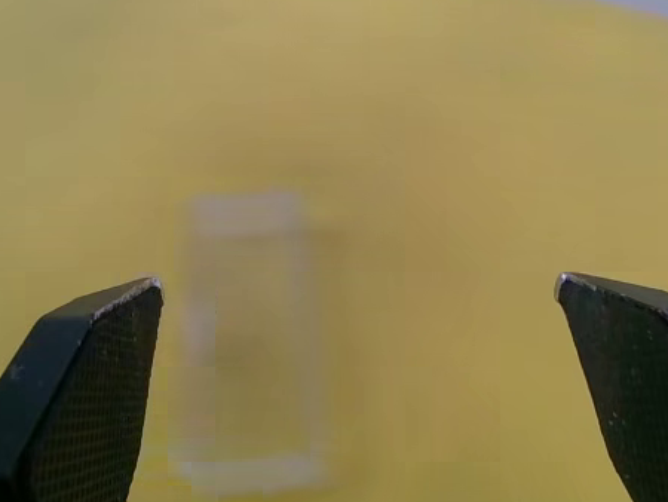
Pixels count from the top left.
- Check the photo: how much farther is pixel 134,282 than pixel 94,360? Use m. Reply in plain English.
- 0.024m more distance.
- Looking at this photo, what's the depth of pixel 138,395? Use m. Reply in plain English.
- 0.089m from the camera.
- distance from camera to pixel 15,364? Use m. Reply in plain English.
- Somewhere near 0.065m.
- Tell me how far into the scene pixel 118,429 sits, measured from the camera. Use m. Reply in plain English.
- It's about 0.079m away.
